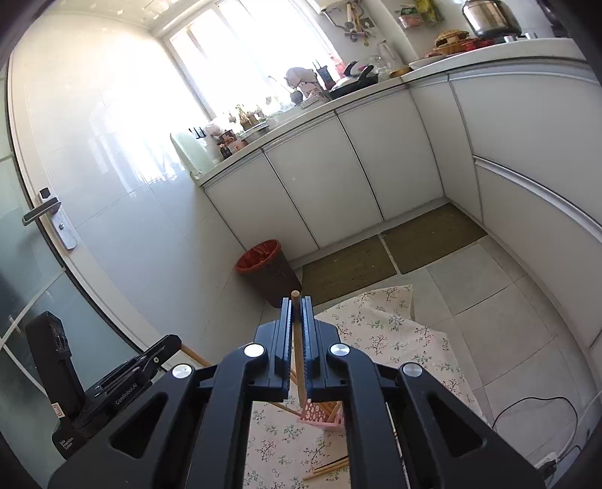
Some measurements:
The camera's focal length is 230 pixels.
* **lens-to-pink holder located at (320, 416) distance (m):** 0.343
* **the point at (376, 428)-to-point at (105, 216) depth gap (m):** 0.533
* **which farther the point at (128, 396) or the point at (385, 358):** point at (385, 358)
